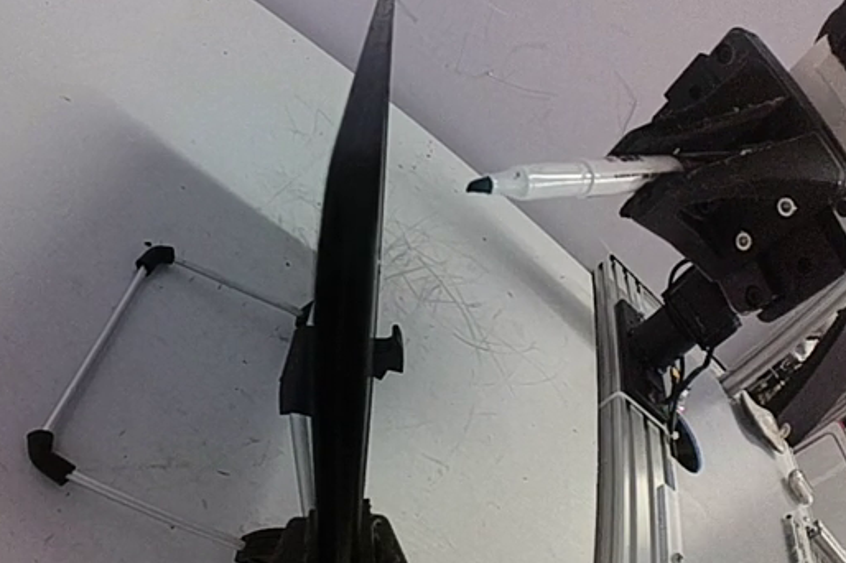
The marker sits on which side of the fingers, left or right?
right
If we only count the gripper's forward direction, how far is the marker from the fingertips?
6.4 cm
